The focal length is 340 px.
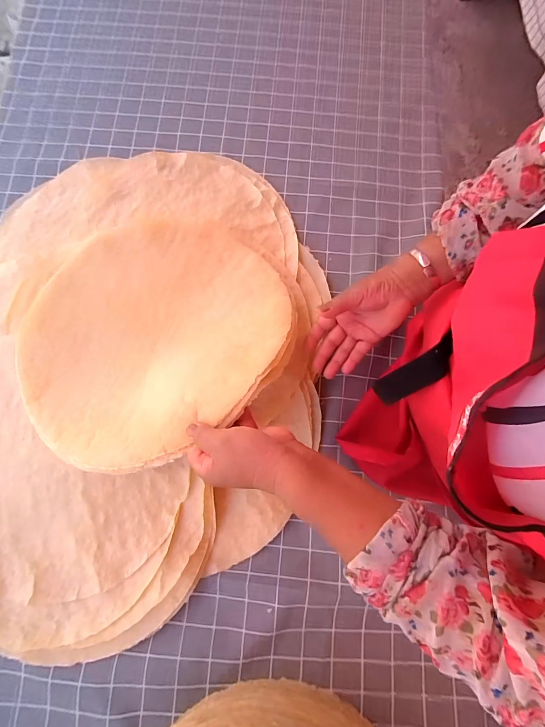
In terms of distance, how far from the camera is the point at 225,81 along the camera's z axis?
0.623 m

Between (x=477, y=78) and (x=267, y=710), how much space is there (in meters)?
2.179

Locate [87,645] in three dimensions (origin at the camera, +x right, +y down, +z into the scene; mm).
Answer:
(-231, 353, 419)

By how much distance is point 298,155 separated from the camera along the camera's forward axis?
1.950ft

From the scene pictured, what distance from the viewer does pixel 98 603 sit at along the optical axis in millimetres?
431

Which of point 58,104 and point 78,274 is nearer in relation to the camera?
point 78,274

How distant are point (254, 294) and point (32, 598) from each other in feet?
1.602

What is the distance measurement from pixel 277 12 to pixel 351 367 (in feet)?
2.394

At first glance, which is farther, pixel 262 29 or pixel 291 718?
pixel 262 29

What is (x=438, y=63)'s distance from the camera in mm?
1518

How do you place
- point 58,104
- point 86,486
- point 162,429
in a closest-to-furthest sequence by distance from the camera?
point 162,429
point 86,486
point 58,104

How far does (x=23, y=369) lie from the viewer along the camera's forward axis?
44.4 centimetres

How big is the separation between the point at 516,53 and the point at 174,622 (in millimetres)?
2371

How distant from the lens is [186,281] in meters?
0.494

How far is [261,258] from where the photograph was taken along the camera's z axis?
51.1 centimetres

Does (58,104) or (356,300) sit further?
(58,104)

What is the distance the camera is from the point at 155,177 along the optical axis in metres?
0.560

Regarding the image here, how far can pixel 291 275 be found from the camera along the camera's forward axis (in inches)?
20.78

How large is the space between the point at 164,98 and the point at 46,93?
0.710ft

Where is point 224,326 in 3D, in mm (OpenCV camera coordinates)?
(-63, -49, 445)

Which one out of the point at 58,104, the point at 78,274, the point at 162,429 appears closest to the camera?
the point at 162,429

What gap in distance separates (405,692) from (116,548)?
0.423 meters

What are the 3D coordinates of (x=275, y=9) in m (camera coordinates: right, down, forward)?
(0.007, -0.697, 0.659)
